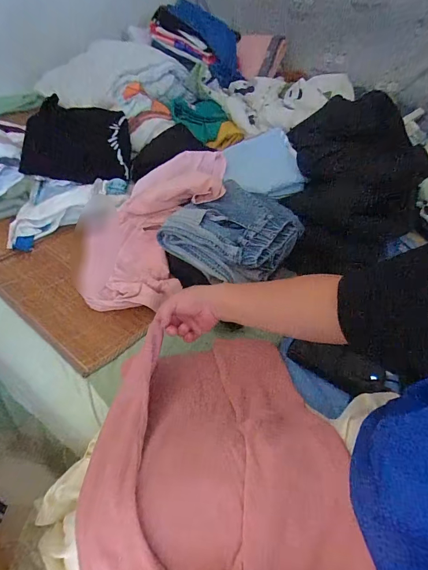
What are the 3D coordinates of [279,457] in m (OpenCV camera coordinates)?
(0.068, 0.175, 0.348)

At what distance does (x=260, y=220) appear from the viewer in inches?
25.08

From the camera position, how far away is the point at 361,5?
4.726 ft

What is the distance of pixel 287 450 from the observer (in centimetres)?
35.5

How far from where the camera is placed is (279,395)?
1.585 feet

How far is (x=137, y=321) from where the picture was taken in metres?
0.628

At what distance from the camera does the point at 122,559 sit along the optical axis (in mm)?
296

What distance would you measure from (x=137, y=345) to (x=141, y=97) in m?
0.939

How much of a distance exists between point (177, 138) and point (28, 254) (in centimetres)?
49.5

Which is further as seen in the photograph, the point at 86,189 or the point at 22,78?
the point at 22,78

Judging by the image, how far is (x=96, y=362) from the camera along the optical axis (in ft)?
1.881

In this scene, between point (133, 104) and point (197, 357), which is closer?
point (197, 357)

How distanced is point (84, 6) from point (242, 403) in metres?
1.376

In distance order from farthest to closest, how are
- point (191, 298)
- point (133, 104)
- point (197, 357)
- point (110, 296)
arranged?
point (133, 104) > point (110, 296) > point (197, 357) > point (191, 298)

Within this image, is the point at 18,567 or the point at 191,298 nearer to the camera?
the point at 191,298

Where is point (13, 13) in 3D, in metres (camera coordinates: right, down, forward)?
(-0.688, -0.935, 1.130)

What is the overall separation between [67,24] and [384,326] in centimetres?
142.7

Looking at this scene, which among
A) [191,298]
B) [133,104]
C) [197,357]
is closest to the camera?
[191,298]

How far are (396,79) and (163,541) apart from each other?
2128mm

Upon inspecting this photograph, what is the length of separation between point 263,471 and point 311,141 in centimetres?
76.4

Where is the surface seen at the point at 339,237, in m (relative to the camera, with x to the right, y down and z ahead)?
(0.328, -0.126, 0.847)

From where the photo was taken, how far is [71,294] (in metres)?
0.693

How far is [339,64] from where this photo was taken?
5.417 feet
